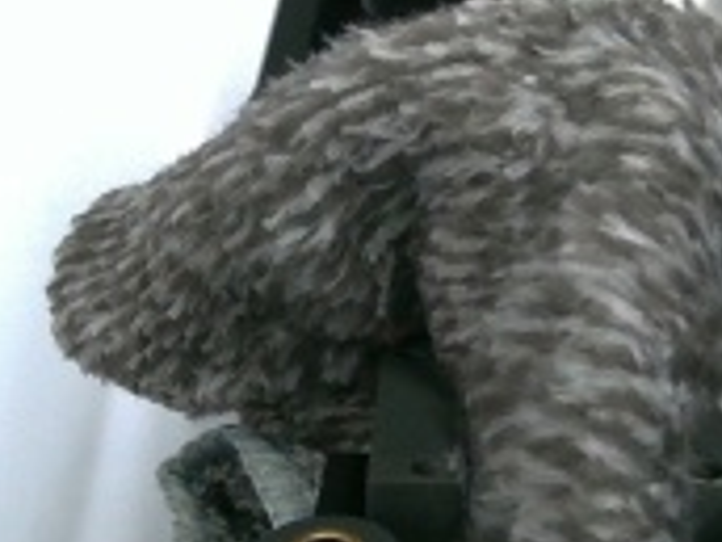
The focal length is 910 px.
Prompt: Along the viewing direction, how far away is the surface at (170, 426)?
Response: About 25 cm.

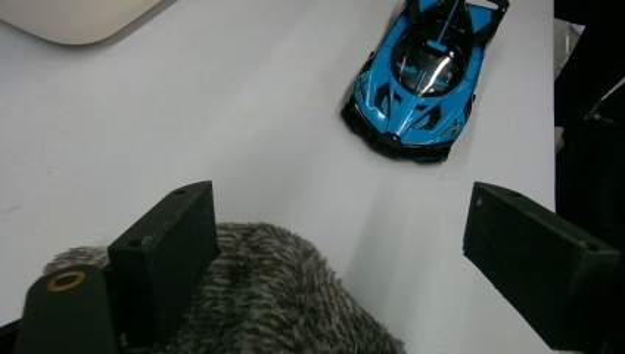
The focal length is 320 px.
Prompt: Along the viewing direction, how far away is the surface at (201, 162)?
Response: About 17 cm.

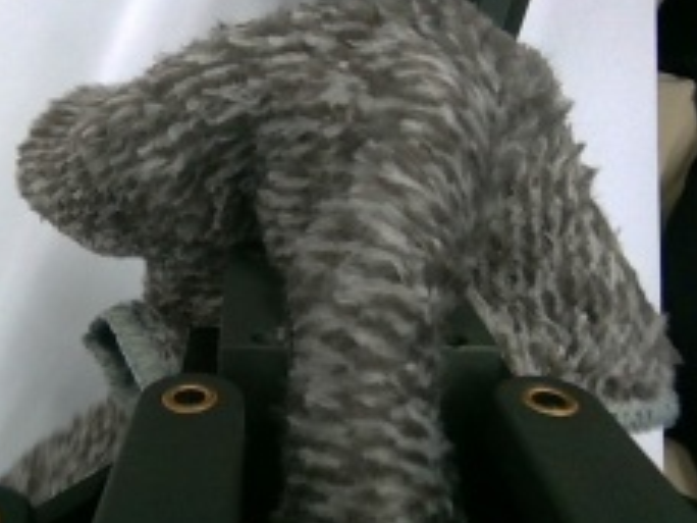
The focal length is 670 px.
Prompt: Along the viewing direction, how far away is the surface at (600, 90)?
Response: About 24 cm.

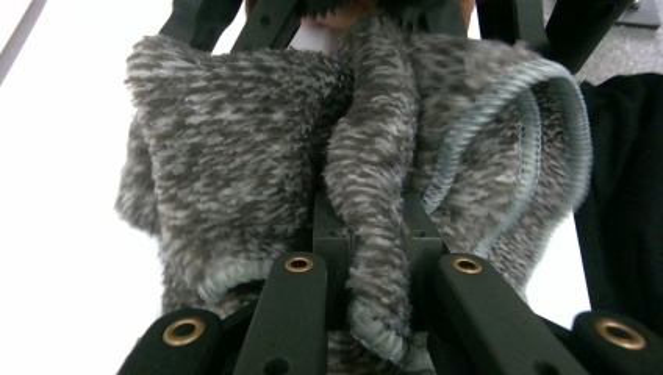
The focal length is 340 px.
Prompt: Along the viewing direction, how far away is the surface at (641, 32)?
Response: About 101 cm.

